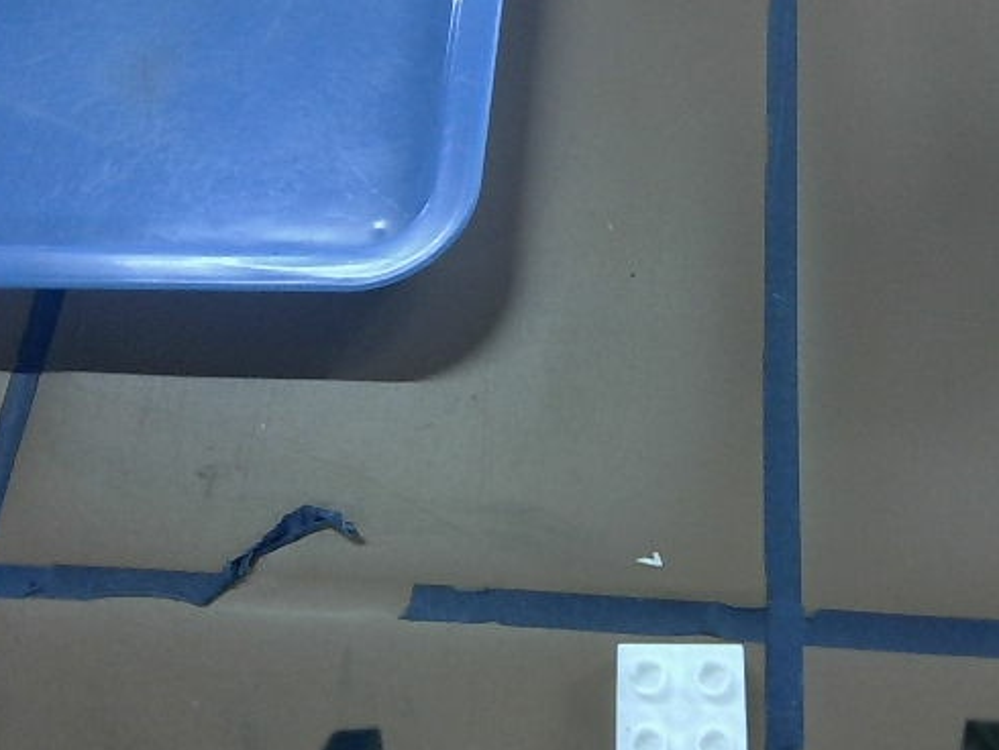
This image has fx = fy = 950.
- Picture the camera frozen in place: which way must the small white block at pixel (681, 693) move to reach the horizontal centre of the image?
- Left
- Horizontally in the image, which side of the large shallow blue plastic tray at pixel (192, 102) is the gripper on?
- Right
- The small white block at pixel (681, 693) doesn't move. Which direction in the frame, up or down, does the large shallow blue plastic tray at pixel (192, 102) have to travel to reach it?
- Down
